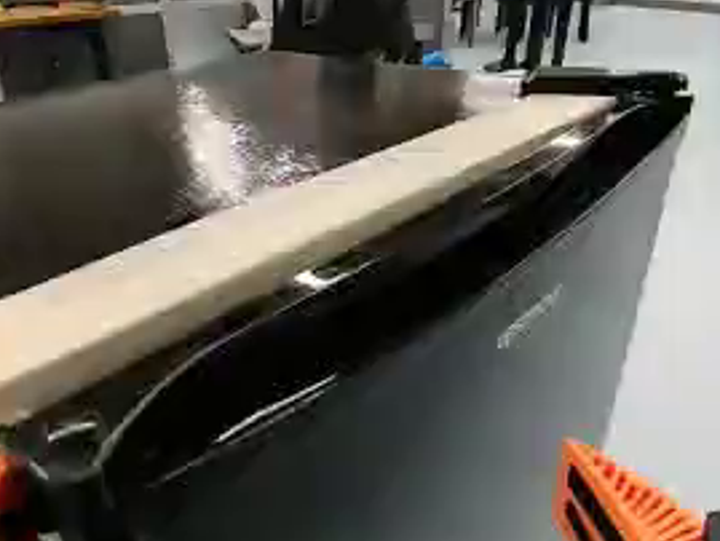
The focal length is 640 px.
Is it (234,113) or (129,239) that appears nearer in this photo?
(129,239)

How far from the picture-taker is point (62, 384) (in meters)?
0.17

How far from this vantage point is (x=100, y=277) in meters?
0.21

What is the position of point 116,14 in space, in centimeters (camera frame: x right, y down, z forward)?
(-101.7, -105.9, 266.0)

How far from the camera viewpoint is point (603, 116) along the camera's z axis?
0.40 meters

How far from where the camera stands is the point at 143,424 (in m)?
0.16

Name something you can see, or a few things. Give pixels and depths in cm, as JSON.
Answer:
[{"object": "fridge", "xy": [86, 183], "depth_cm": 30.1}]

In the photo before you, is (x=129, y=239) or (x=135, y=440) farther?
(x=129, y=239)

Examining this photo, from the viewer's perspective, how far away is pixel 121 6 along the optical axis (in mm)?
2941

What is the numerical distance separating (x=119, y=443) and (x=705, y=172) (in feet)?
9.92

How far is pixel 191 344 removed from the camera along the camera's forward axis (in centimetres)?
19.2

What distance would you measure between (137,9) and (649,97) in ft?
9.94

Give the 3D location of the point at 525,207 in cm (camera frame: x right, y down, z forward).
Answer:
(7.6, -2.8, 30.9)

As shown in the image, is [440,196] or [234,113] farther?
[234,113]

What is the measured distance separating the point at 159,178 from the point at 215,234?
0.267 ft

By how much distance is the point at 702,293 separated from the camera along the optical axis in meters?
1.88

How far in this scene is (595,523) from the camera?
0.16m

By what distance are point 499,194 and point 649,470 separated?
1.15m
